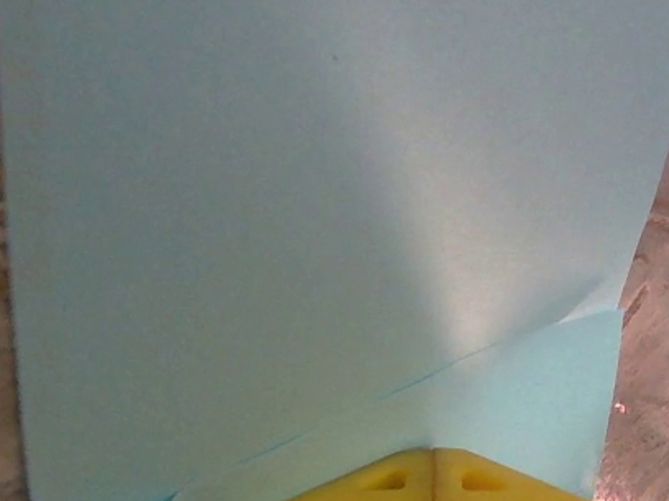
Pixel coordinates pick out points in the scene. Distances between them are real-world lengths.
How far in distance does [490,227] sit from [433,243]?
12mm

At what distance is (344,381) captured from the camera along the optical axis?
7.5 cm

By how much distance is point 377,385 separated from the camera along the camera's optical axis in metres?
0.079

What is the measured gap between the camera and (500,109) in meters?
0.076

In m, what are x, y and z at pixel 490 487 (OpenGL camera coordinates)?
(0.019, -0.029, -0.077)

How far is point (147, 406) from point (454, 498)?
1.44 inches

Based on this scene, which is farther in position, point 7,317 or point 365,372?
point 365,372

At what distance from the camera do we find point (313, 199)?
0.062m

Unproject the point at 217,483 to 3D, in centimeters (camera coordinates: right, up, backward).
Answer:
(-1.2, -2.4, -6.7)

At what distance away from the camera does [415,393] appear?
86 millimetres

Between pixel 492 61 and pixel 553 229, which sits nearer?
pixel 492 61

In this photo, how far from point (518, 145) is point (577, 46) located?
0.016 metres

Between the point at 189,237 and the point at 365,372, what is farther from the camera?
the point at 365,372

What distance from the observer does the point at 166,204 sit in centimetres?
5.2

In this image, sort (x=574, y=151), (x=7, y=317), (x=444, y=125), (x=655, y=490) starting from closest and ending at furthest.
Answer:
(x=7, y=317) → (x=444, y=125) → (x=574, y=151) → (x=655, y=490)

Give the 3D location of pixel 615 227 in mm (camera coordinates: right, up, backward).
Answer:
(51, 4, -112)

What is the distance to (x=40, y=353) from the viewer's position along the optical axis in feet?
0.164

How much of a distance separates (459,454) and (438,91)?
0.048 metres

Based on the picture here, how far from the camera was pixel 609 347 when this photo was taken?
131mm

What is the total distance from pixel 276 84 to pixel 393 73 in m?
0.014

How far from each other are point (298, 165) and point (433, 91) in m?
0.018

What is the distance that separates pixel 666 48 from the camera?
0.101 metres

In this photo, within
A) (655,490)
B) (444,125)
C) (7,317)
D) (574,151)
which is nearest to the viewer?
(7,317)
